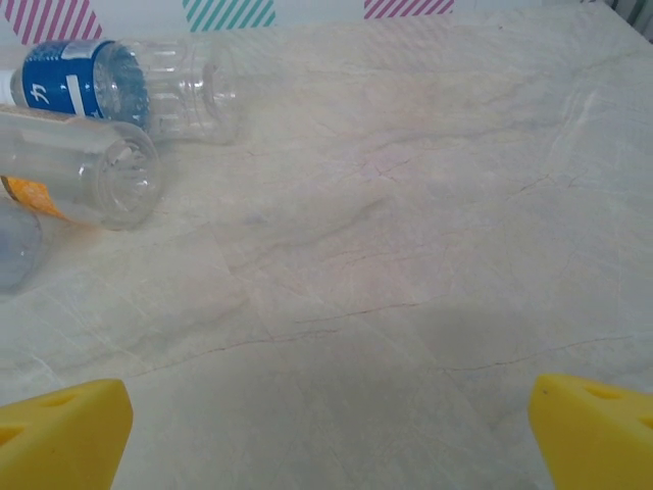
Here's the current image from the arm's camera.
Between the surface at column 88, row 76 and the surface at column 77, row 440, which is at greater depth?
The surface at column 88, row 76.
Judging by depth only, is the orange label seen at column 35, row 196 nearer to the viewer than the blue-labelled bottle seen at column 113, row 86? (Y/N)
Y.
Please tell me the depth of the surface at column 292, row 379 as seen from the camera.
17cm.
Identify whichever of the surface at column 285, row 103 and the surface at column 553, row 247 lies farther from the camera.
The surface at column 285, row 103.
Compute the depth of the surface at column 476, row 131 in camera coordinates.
27cm.
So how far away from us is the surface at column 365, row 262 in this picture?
21cm.
